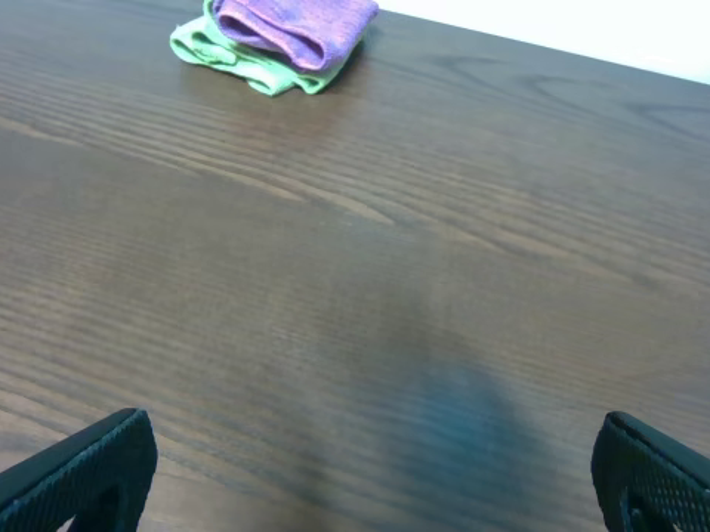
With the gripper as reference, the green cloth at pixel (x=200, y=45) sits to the left.
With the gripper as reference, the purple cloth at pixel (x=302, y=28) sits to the left.
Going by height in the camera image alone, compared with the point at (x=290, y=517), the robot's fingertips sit higher.
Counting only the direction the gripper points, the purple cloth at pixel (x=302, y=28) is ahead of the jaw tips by 34 centimeters.
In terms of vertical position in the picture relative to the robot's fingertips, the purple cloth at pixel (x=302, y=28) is further up.
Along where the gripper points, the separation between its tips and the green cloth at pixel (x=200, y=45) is 36 centimeters.
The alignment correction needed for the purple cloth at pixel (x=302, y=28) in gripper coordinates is 5 centimeters to the left and 7 centimeters up.
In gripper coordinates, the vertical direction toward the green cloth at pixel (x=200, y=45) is up.
